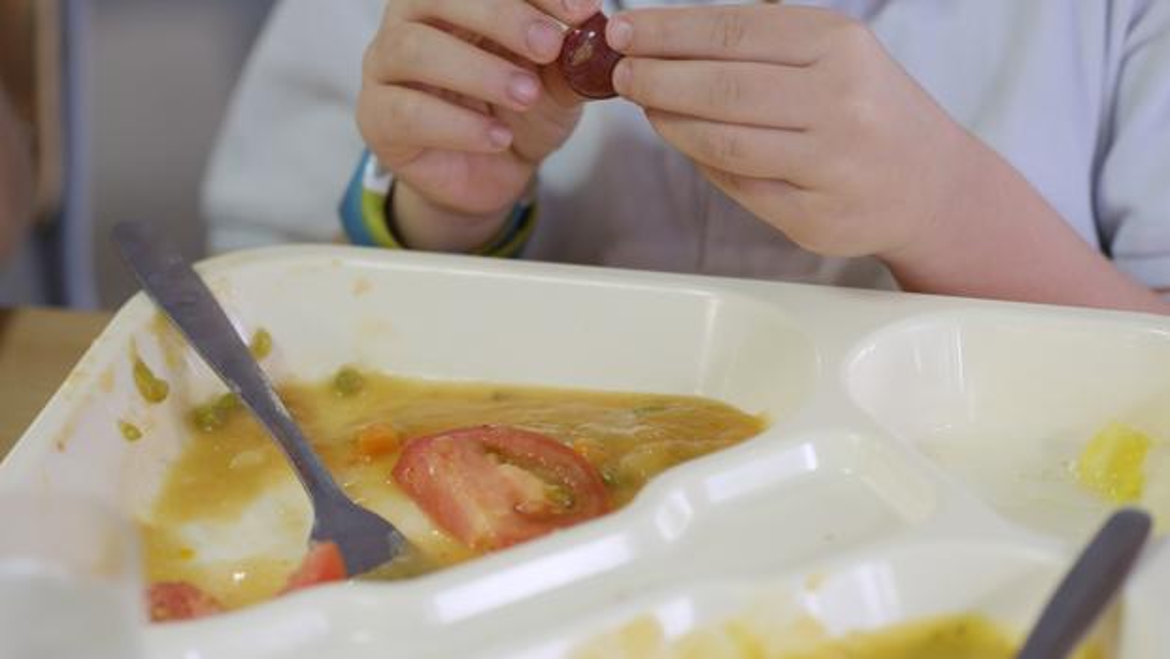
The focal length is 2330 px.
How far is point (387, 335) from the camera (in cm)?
70.7
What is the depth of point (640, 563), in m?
0.576
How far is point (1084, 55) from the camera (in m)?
0.783
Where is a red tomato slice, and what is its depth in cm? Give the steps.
Position in the image: (499, 484)
Endpoints: (395, 473), (608, 499)
Apparent size = sqrt((608 - 395)^2 + (499 - 473)^2) = 215 px
Actual size ≈ 5.8 cm
Distance = focal length * actual size / apparent size = 2330 * 5.8 / 215 = 62.9 cm
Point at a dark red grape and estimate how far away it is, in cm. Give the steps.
Position in the image: (589, 59)
Endpoints: (587, 21), (591, 97)
Apparent size = sqrt((591 - 587)^2 + (97 - 21)^2) = 76 px
Actual size ≈ 2.2 cm
Distance = focal length * actual size / apparent size = 2330 * 2.2 / 76 = 67.4 cm
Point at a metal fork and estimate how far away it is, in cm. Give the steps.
Position in the image: (257, 397)
Endpoints: (125, 223), (382, 563)
Apparent size = sqrt((382 - 125)^2 + (563 - 223)^2) = 426 px
Actual size ≈ 12.1 cm
Distance = focal length * actual size / apparent size = 2330 * 12.1 / 426 = 66.2 cm
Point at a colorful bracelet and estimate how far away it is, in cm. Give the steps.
Position in the image: (382, 225)
Endpoints: (342, 201), (531, 235)
Apparent size = sqrt((531 - 342)^2 + (235 - 201)^2) = 192 px
Actual size ≈ 6.7 cm
Distance = focal length * actual size / apparent size = 2330 * 6.7 / 192 = 81.3 cm
